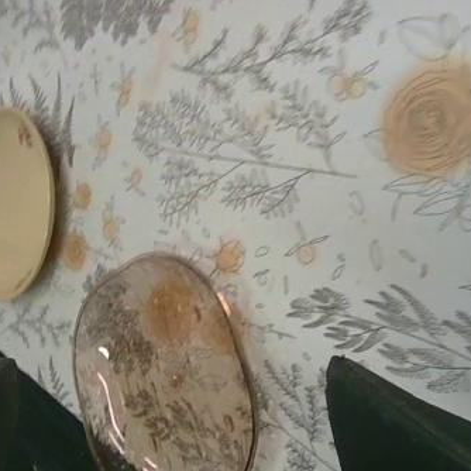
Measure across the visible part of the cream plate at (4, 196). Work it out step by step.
Real size ≈ 14.9 cm
Edge pixels: (6, 107), (6, 299)
Size in the image = 299 - 107 = 192 px
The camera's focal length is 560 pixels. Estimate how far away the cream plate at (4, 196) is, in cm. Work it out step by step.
Depth = focal length · real size / size in the image = 560 · 14.9 / 192 = 43.5 cm
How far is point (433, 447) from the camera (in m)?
0.09
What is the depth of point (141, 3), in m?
0.33
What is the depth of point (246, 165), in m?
0.28
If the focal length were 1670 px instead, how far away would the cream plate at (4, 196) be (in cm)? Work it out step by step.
Depth = focal length · real size / size in the image = 1670 · 14.9 / 192 = 129.6 cm
